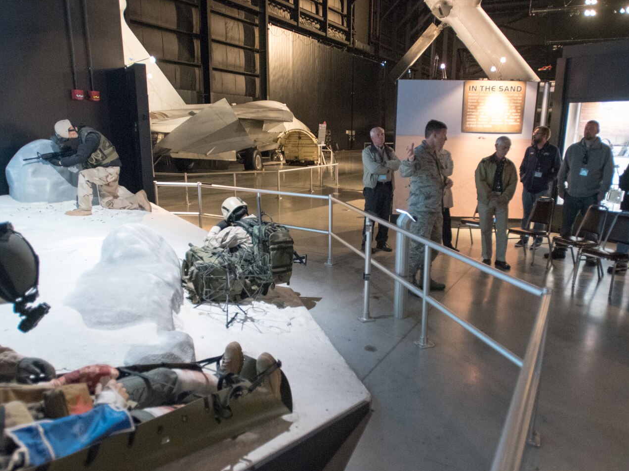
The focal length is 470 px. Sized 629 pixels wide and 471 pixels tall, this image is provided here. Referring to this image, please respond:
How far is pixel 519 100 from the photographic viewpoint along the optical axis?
7.76 meters

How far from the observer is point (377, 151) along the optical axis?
588 centimetres

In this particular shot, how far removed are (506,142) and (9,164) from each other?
21.4 ft

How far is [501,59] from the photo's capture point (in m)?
8.87

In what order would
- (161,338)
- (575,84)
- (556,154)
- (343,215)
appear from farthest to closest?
(343,215) > (575,84) > (556,154) > (161,338)

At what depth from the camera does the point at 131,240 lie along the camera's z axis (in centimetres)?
405

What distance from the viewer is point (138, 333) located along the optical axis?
3278mm

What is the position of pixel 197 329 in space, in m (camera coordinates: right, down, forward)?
(-0.93, 0.75, 3.71)

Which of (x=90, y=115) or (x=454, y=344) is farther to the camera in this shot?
(x=90, y=115)

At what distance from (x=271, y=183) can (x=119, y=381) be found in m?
11.8

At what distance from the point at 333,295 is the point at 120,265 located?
2016 millimetres

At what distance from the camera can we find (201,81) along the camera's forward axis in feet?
58.8

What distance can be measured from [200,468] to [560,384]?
2369 mm

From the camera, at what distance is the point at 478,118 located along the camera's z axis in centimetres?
799

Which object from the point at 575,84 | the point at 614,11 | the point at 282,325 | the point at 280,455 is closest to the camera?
the point at 280,455

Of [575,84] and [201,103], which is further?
[201,103]

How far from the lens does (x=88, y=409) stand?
193 centimetres

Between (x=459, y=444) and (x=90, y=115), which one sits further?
(x=90, y=115)

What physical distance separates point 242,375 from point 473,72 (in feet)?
125

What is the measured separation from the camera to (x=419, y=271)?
196 inches

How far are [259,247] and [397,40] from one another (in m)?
32.0

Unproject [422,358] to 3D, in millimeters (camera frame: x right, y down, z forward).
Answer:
(799, 916, 3376)

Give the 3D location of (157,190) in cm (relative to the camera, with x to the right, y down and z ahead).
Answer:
(-420, -119, 1282)
